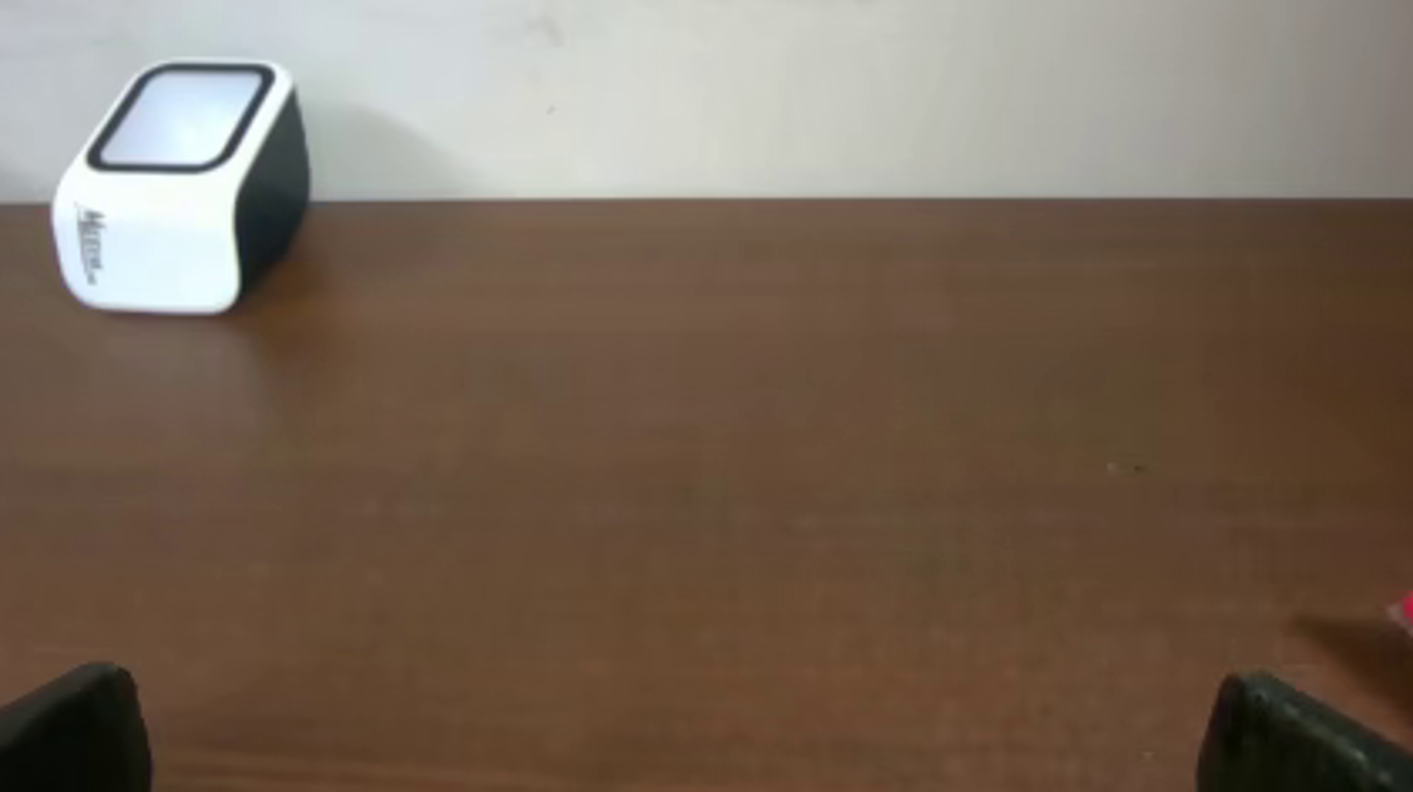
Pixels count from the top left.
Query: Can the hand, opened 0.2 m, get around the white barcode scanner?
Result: yes
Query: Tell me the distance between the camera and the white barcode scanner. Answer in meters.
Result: Depth: 0.495 m.
